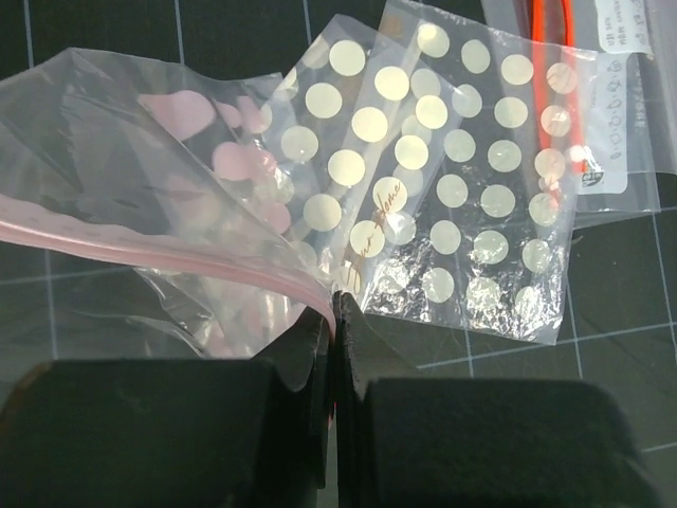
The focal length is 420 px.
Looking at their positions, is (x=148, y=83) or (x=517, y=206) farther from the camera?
(x=517, y=206)

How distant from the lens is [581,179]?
37.3cm

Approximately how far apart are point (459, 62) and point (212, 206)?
0.809 ft

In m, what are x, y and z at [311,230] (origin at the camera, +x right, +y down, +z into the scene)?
(-0.022, -0.018, 0.321)

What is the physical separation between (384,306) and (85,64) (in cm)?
30.0

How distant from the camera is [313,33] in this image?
1.139 feet

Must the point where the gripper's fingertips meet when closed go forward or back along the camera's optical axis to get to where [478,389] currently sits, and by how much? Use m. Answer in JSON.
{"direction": "back", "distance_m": 0.116}

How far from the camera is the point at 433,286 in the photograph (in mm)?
346

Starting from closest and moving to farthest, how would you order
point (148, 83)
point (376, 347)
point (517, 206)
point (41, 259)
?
point (376, 347), point (41, 259), point (148, 83), point (517, 206)

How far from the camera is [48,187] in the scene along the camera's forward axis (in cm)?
30.3

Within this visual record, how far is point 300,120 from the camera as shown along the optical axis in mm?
326

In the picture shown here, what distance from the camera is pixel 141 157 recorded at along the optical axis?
318 millimetres

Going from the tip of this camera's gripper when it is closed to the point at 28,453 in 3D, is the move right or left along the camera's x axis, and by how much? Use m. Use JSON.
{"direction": "left", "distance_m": 0.020}

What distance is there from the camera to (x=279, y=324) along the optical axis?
306 millimetres

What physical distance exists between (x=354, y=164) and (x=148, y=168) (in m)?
0.160

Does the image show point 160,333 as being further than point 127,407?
Yes

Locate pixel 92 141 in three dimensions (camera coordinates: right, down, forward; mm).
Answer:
(-189, -86, 314)

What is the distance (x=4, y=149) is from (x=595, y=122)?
49.1cm

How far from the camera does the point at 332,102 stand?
332 millimetres

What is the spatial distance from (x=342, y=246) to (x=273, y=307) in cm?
7.1

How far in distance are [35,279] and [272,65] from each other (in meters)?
0.243

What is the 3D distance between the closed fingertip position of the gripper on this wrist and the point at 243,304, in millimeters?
171

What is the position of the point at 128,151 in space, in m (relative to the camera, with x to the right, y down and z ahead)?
(-0.163, -0.078, 0.317)

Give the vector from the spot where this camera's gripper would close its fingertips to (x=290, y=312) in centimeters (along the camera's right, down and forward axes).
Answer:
(-3.4, 2.6, 15.8)

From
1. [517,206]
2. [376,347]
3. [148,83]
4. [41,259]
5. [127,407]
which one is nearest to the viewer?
[127,407]

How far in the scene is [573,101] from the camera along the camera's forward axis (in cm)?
37.6

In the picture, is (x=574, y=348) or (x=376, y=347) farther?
(x=574, y=348)
